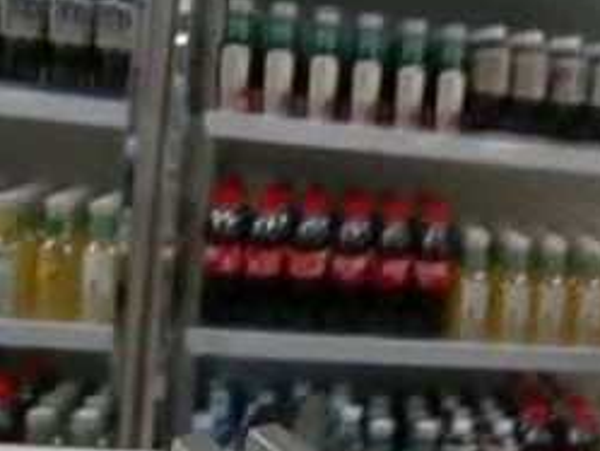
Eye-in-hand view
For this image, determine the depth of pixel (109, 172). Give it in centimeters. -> Approx. 167.3 centimeters
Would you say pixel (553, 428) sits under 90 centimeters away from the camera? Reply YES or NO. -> NO
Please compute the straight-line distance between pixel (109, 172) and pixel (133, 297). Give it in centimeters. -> Approx. 45.6 centimeters
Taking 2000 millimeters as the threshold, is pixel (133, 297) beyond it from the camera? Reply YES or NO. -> NO
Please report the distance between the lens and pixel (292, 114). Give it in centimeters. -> Approx. 139.9 centimeters
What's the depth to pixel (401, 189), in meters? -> Approx. 1.622 meters
